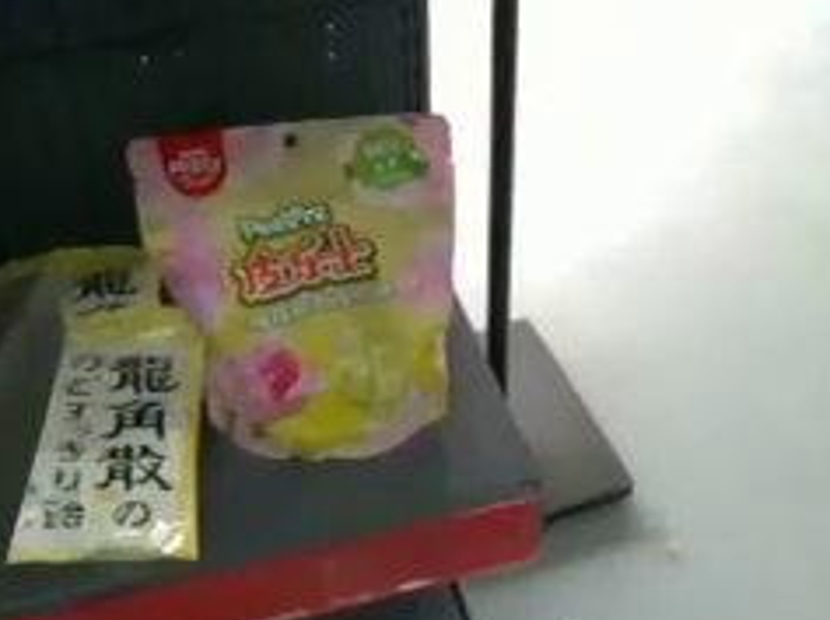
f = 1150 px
More than 300 mm wide: is that true of the yellow packet at pixel [299, 208]? Reply YES or NO.
NO.
From where this photo was taken, how far away is the yellow packet at pixel [299, 208]? No need to be exact.
The yellow packet at pixel [299, 208] is at a depth of 621 mm.
